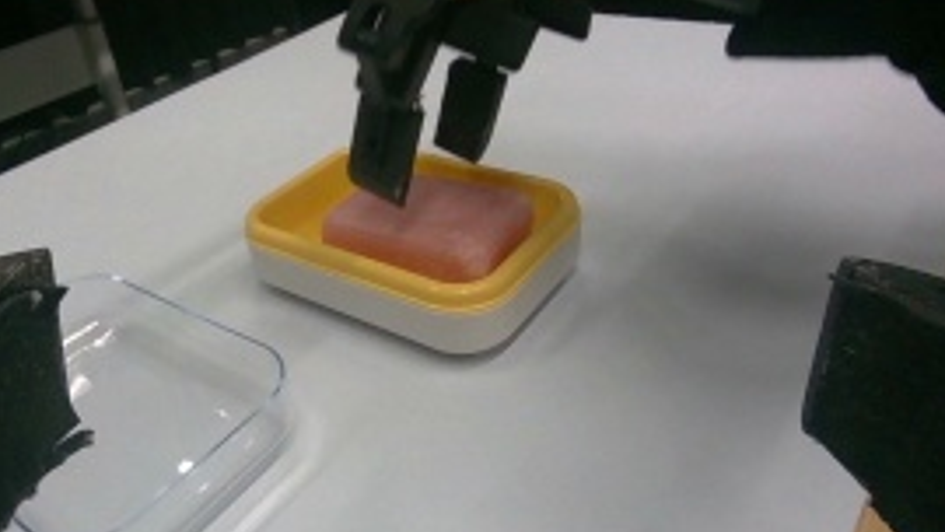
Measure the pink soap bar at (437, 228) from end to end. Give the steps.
Real span ≈ 7.9 cm
Opposite edges: (332, 212), (522, 241)
Span in the image = √((522 - 332)² + (241 - 212)²) = 192 px
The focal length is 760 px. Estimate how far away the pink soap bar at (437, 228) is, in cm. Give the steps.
Depth = focal length × real span / span in the image = 760 × 7.9 / 192 = 31.3 cm
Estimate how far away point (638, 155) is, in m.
0.412
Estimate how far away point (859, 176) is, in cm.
36.7
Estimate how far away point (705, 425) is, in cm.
25.2
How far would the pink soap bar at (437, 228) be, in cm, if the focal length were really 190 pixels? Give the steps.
Depth = focal length × real span / span in the image = 190 × 7.9 / 192 = 7.8 cm
